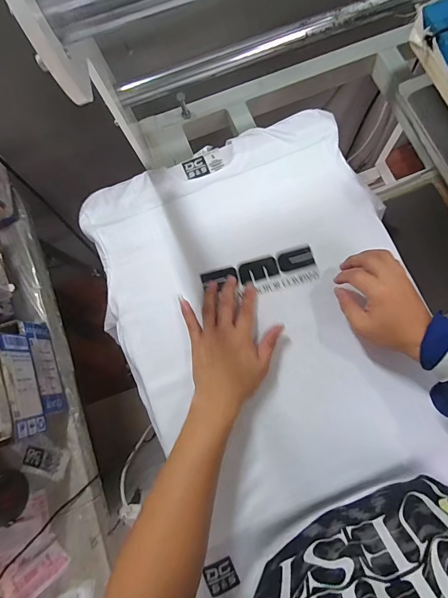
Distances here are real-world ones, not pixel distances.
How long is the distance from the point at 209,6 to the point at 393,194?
51.5 centimetres

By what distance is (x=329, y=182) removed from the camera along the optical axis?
52.3cm

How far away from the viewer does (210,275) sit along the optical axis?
52.1 cm

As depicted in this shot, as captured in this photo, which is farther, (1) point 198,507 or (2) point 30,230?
(2) point 30,230

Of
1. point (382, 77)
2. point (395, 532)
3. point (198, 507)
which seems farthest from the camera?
point (382, 77)

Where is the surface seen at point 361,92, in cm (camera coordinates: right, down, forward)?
(42.9, -64.4, 101.8)

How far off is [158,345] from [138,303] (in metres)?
0.070

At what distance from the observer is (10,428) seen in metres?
0.481

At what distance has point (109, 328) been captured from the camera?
564mm

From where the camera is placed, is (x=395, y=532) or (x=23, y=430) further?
(x=23, y=430)

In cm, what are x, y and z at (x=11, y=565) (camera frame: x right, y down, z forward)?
(-32.9, 41.5, 59.8)

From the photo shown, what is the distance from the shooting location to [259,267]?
1.694 ft

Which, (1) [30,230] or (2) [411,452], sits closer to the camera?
(2) [411,452]

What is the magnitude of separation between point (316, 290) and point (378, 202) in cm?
18.8

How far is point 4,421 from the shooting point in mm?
472

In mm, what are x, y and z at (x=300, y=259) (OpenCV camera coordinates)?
(116, -61, 510)

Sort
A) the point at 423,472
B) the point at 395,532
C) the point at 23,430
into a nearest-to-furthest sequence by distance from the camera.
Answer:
the point at 395,532 < the point at 423,472 < the point at 23,430

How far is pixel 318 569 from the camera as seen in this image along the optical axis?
0.313 meters

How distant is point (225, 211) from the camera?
1.777ft

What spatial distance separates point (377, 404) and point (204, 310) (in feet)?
0.872

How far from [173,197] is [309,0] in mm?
518

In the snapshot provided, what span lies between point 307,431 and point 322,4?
804 mm

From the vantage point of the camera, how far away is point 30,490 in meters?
0.636
